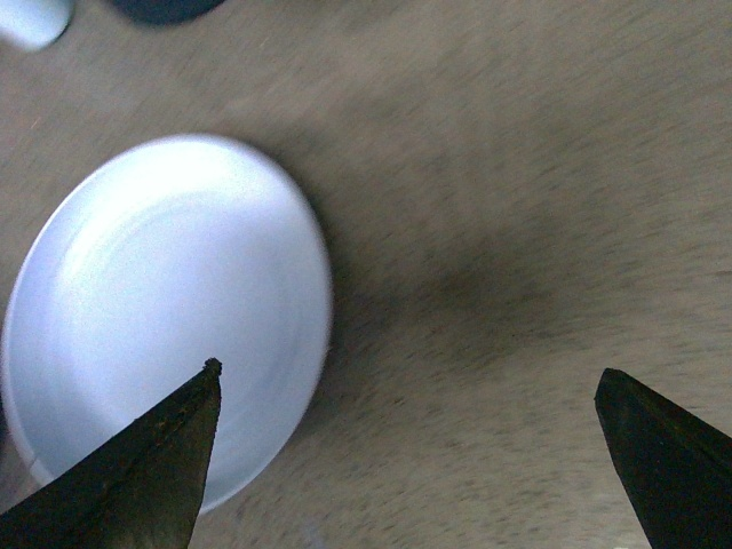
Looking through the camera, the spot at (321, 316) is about 246 mm away.
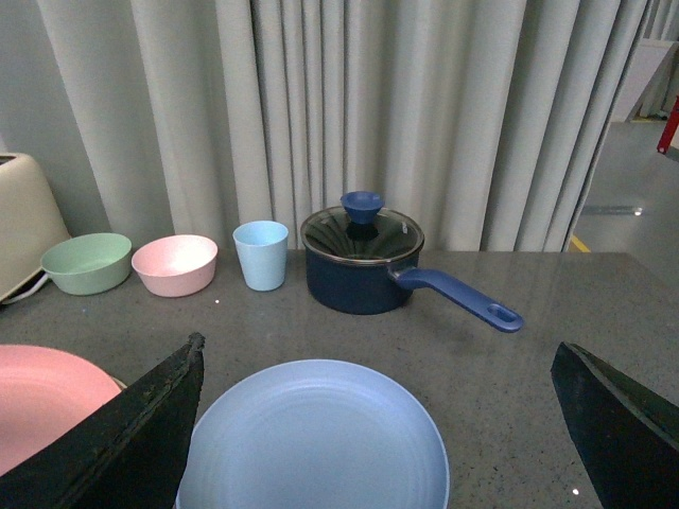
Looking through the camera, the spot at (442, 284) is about 473 mm away.
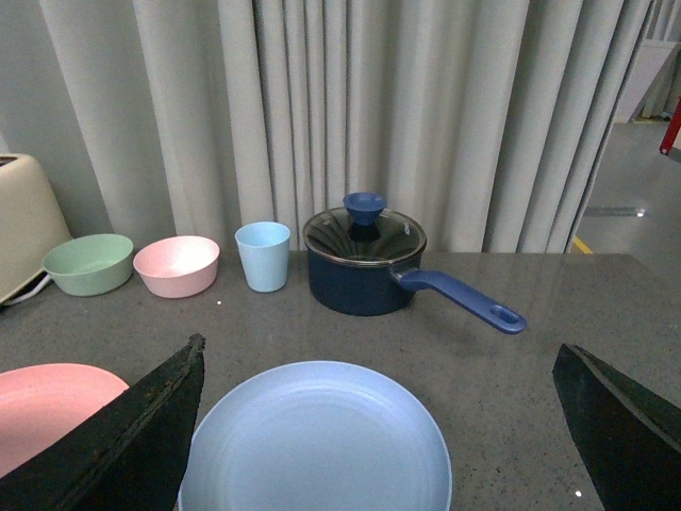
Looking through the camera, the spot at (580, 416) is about 90 mm away.
